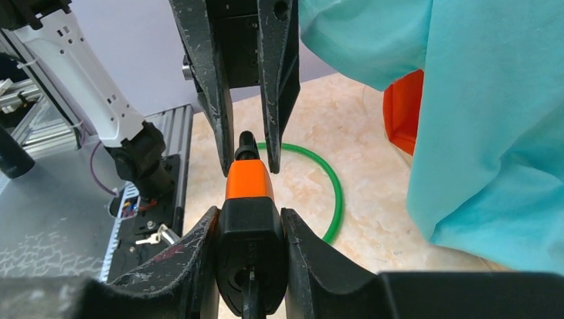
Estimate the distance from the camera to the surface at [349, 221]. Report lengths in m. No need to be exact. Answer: 0.50 m
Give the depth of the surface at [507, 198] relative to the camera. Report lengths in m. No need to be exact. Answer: 0.40 m
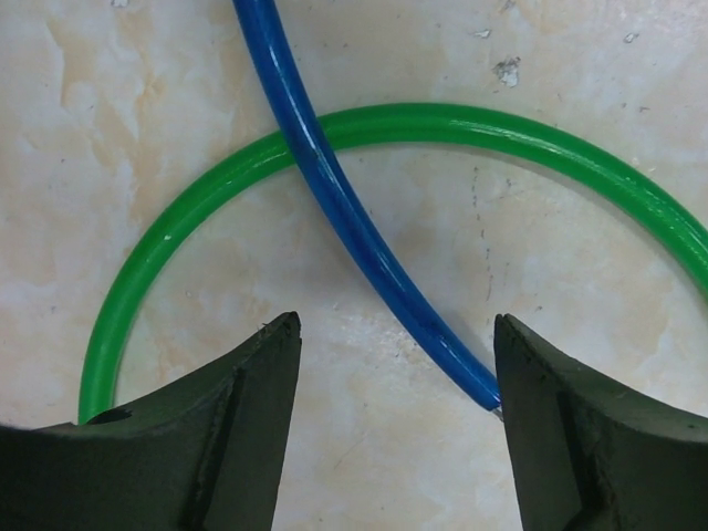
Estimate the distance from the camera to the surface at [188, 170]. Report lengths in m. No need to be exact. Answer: 0.18 m
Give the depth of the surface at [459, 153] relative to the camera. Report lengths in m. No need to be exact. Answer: 0.16 m
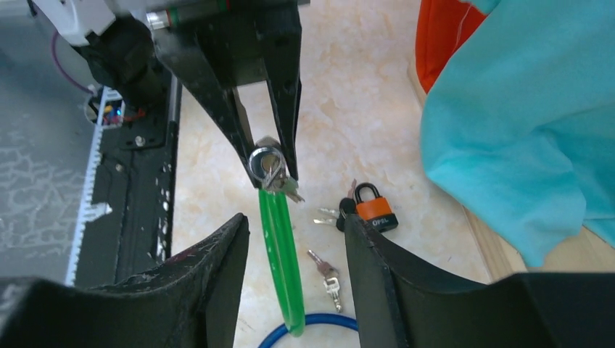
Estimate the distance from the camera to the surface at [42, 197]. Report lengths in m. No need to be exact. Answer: 0.45 m
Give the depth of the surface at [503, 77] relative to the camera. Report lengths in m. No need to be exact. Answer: 0.28 m
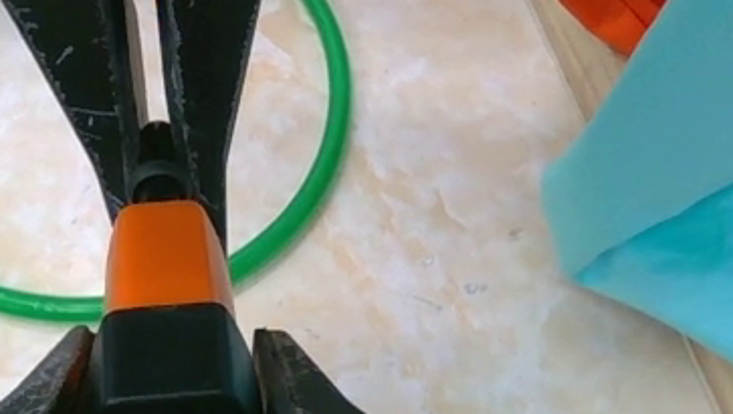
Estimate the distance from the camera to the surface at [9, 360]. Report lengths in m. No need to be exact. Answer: 0.39 m
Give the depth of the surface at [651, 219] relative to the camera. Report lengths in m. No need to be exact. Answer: 0.35 m
